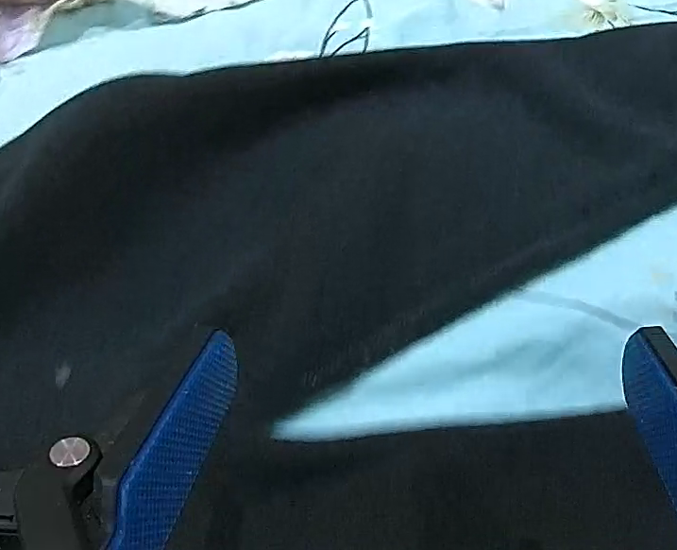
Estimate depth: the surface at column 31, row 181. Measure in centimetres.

21.0 centimetres.

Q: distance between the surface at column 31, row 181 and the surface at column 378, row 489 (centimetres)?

17.1 centimetres.

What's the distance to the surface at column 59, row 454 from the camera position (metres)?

0.082 metres.

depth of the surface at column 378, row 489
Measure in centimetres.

17.3 centimetres.

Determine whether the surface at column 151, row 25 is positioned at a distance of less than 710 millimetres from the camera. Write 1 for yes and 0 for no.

1

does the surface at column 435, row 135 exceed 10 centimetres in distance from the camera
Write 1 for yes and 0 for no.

1

